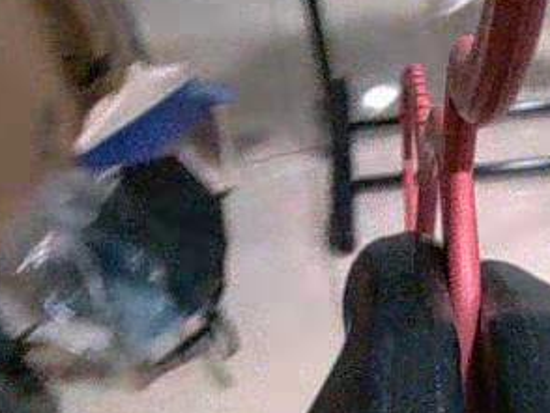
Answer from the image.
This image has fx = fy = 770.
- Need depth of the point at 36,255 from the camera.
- About 90.9cm from the camera.
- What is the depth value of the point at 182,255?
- Somewhere near 92.2cm.
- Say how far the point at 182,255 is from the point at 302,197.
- Just about 23.7cm.
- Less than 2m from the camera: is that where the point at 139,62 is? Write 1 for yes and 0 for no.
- 1
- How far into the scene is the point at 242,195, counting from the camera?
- 112.4cm or so.
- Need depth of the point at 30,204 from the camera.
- I'd estimate 94.8cm.
